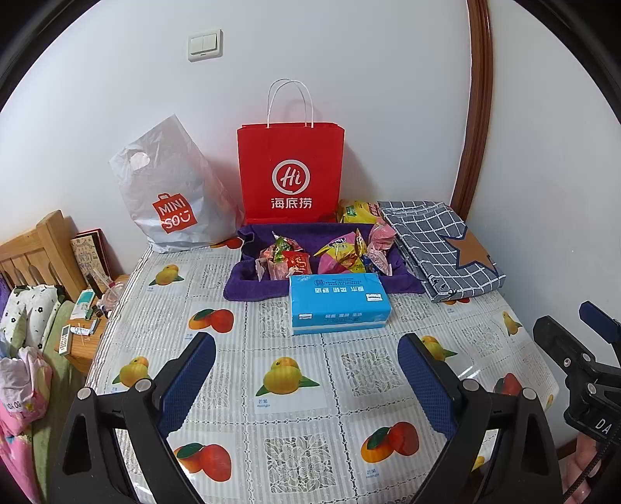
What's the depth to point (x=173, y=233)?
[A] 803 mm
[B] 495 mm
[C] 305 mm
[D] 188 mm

[B]

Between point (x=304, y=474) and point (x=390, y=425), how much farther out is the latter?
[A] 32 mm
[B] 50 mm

[B]

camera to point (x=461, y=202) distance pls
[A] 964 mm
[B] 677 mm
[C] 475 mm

[B]

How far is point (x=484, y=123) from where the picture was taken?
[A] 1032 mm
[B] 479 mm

[B]

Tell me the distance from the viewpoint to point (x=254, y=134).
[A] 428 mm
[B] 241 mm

[A]

